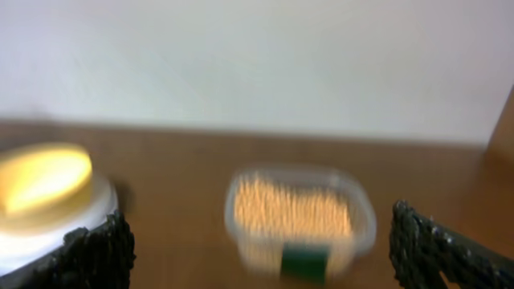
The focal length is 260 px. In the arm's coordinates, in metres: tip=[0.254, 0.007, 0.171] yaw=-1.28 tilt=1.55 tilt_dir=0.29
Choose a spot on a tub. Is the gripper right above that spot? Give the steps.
Tub: pixel (299, 216)
Spot straight below the gripper: below the image
Error right in the image: about 0.055 m
Error up in the image: about 0.164 m
Image right, in the arm's axes = (cos(yaw), sin(yaw)) = (cos(-1.28), sin(-1.28)) = (0.287, -0.958)
Image up, in the arm's axes = (-sin(yaw), cos(yaw)) = (0.958, 0.287)
Move = error right * image right + error up * image up = 0.055 * (0.287, -0.958) + 0.164 * (0.958, 0.287) = (0.173, -0.006) m
Target = tip + move = (0.254, 0.007) + (0.173, -0.006) = (0.427, 0.001) m
Distance to move = sqrt(0.173^2 + (-0.006)^2) = 0.173 m
Lined up (within 0.02 m)? 0.173 >= 0.02, so no
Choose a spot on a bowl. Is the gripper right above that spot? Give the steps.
Bowl: pixel (44, 177)
Spot straight below the gripper: below the image
Error right in the image: about -0.269 m
Error up in the image: about 0.210 m
Image right, in the arm's axes = (cos(yaw), sin(yaw)) = (cos(-1.28), sin(-1.28)) = (0.287, -0.958)
Image up, in the arm's axes = (-sin(yaw), cos(yaw)) = (0.958, 0.287)
Move = error right * image right + error up * image up = -0.269 * (0.287, -0.958) + 0.210 * (0.958, 0.287) = (0.124, 0.318) m
Target = tip + move = (0.254, 0.007) + (0.124, 0.318) = (0.378, 0.325) m
Distance to move = sqrt(0.124^2 + 0.318^2) = 0.341 m
Lined up (within 0.02 m)? 0.341 >= 0.02, so no
